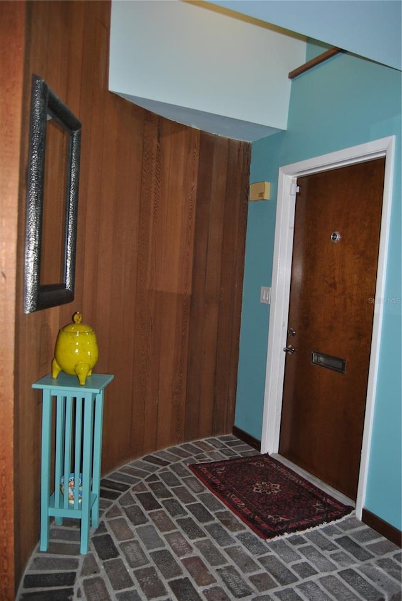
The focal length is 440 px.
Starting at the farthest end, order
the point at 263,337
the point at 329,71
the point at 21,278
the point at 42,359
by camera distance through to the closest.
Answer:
1. the point at 263,337
2. the point at 329,71
3. the point at 42,359
4. the point at 21,278

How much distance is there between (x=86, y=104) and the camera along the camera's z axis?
7.65ft

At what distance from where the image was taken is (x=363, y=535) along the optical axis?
232cm

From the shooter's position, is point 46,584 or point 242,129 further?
point 242,129

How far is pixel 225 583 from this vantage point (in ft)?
6.27

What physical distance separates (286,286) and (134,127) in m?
1.46

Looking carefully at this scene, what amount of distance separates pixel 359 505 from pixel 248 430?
3.65ft

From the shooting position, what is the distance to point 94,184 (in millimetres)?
2482

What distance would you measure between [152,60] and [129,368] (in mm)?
1885

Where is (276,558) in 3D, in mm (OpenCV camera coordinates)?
(356, 1222, 2098)

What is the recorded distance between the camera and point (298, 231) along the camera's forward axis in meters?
3.07

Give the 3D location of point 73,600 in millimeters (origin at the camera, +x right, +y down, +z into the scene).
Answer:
(-505, 1184, 1748)

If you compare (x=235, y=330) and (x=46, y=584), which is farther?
(x=235, y=330)

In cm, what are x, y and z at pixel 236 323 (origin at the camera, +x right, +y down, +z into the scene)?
(28, 18, 353)

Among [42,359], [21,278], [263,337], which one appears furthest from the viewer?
[263,337]

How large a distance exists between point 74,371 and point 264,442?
1.72m

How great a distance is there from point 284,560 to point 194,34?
296cm

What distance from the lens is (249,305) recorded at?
3.45 metres

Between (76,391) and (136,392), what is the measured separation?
1.00m

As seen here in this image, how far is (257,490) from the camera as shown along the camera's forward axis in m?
2.69

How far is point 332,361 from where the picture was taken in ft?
9.09

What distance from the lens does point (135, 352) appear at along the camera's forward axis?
2.93 meters
